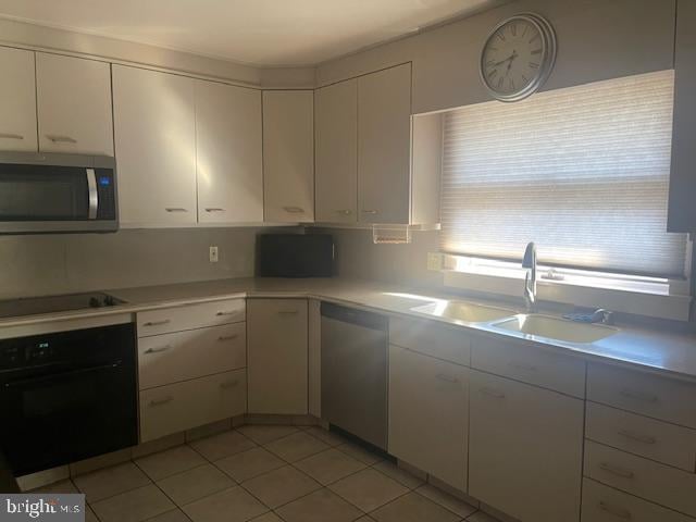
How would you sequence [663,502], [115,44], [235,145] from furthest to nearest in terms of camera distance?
[235,145], [115,44], [663,502]

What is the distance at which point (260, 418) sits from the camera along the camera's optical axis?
3254mm

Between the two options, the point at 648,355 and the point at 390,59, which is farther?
the point at 390,59

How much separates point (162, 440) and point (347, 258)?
1674 millimetres

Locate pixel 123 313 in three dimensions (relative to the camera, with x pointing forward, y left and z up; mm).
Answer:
(2678, 1158, -272)

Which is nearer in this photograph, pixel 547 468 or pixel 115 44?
pixel 547 468

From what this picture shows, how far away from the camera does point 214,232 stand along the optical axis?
356cm

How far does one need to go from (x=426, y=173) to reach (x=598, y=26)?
3.81 ft

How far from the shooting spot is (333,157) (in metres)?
3.33

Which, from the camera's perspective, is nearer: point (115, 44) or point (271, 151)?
point (115, 44)

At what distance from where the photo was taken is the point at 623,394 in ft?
5.79

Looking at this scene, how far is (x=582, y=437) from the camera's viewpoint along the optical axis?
1.88 metres

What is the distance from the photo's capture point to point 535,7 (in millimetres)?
2252

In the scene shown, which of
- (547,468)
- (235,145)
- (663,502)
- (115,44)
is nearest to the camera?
(663,502)

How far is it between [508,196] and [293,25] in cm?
143

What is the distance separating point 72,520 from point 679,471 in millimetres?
2146

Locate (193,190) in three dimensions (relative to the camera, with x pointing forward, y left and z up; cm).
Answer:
(317, 95, 43)

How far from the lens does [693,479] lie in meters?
1.62

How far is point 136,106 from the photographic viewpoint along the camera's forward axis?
2.92 meters

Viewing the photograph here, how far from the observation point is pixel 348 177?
3.25 m

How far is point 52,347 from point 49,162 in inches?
35.7

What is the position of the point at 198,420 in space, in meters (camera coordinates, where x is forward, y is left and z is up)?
(2.99, 0.86, -0.92)

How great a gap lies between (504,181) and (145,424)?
7.61 ft
